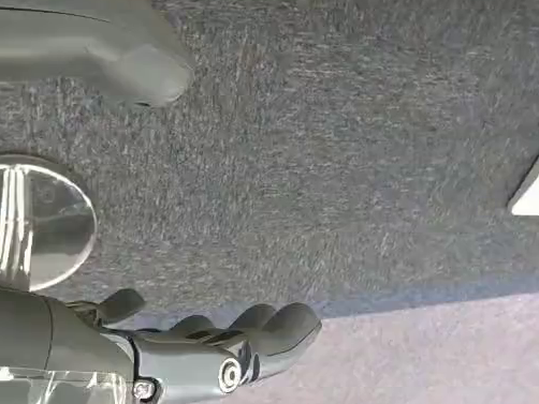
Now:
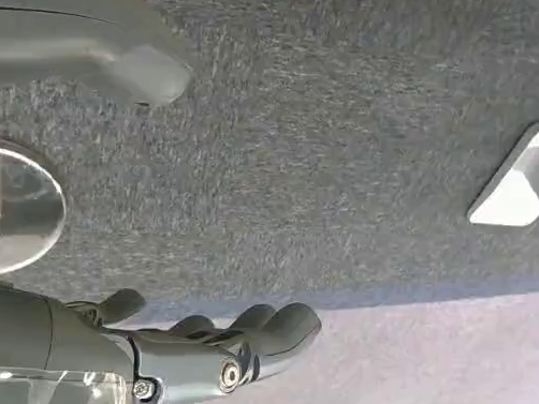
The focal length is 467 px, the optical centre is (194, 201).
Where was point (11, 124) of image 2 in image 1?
[39, 141]
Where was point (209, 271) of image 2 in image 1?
[243, 278]
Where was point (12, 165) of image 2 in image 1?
[42, 181]
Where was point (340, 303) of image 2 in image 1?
[379, 306]
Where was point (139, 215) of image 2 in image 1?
[169, 225]
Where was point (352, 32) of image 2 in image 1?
[377, 26]
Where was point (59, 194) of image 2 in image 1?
[89, 208]
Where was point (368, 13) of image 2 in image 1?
[392, 5]
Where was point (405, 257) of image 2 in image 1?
[444, 255]
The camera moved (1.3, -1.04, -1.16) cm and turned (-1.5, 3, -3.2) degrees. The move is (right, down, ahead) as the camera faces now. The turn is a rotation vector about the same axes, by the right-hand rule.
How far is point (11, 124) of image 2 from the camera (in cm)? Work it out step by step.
In image 1: (39, 141)
Lens distortion: small
Without the rotation = (39, 141) rotated by (1.5, -3, 3.2) degrees = (15, 118)
Parallax in y = 118 − 124 = -6 px, too small to triangulate
Depth ≈ 87.3 cm
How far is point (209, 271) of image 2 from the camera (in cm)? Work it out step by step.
In image 1: (243, 278)
Lens distortion: small
Without the rotation = (243, 278) rotated by (1.5, -3, 3.2) degrees = (214, 267)
Parallax in x = 214 − 209 = 5 px, too small to triangulate
Depth ≈ 127.1 cm
